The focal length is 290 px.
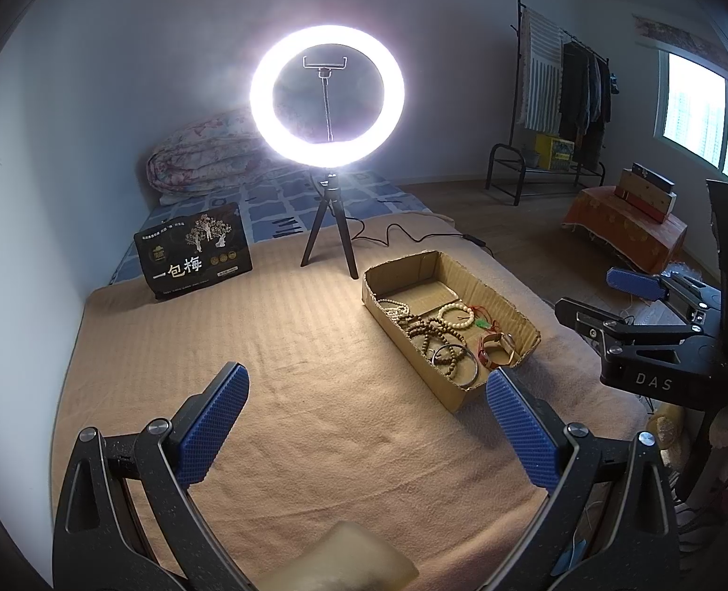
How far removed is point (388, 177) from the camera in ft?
6.139

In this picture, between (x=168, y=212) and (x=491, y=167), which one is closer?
(x=168, y=212)

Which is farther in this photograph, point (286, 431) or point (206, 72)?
point (206, 72)

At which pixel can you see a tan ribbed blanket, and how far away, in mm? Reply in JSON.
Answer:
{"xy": [279, 392], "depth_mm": 364}

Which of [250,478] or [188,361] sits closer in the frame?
[250,478]

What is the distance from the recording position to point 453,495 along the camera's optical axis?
25.5 cm

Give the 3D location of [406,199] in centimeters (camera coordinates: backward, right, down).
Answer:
(-90.4, 13.9, -31.4)

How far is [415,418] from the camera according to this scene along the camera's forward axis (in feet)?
1.107

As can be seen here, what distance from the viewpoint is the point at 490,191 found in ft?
6.196

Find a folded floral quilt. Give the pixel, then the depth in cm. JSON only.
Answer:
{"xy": [199, 157], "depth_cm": 93.5}

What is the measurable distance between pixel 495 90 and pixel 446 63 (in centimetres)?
49.4

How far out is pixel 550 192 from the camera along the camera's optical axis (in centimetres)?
195.3

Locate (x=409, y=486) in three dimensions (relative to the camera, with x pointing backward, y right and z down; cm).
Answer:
(-26.9, 5.0, 21.3)

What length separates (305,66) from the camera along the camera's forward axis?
0.342 metres

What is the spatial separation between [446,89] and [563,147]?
40.30 inches

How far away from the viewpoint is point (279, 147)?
16.76 inches

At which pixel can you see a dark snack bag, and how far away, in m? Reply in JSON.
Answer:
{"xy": [195, 253], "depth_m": 0.505}

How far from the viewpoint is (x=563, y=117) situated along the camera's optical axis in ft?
5.127

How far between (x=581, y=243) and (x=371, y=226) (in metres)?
1.413

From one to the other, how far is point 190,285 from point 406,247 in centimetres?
48.0
